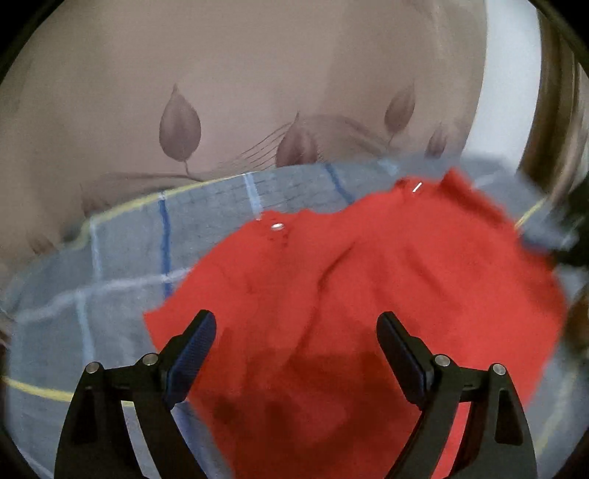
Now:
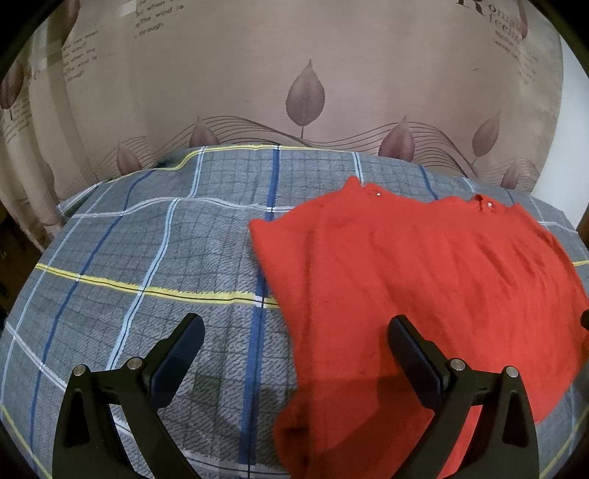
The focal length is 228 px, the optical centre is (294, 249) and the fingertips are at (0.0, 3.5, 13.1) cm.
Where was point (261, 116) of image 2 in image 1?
[139, 165]
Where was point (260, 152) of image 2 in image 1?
[146, 208]
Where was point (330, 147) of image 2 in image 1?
[220, 175]
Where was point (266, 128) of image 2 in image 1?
[147, 176]
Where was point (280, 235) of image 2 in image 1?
[172, 321]
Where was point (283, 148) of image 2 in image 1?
[168, 194]
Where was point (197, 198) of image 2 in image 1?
[99, 285]
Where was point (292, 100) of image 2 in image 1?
[166, 136]
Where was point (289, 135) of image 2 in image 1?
[173, 175]
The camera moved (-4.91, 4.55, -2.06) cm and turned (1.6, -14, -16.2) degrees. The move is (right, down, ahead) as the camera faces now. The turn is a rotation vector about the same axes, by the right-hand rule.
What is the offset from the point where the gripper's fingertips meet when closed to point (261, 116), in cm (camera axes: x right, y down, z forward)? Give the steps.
Same point in image 1: (139, 165)
Lens distortion: too large to triangulate
Depth by eye: about 27.0 cm
Right of the camera: about -4.6 cm
Down from the camera: about -18.0 cm
From the fingertips = (right, down, depth) - fingertips = (-4.6, -18.0, 27.0) - (0.0, 3.5, 13.1) = (-4.6, -21.5, 13.9) cm
Is that point where the fingertips would close? no
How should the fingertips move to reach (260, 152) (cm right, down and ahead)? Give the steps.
Same point in image 1: (146, 208)
Lens distortion: too large to triangulate
Depth by eye: about 27.8 cm
Right of the camera: about -4.5 cm
Down from the camera: about -12.7 cm
From the fingertips = (right, down, depth) - fingertips = (-4.5, -12.7, 27.8) - (0.0, 3.5, 13.1) = (-4.5, -16.2, 14.7) cm
Is that point where the fingertips would close? no
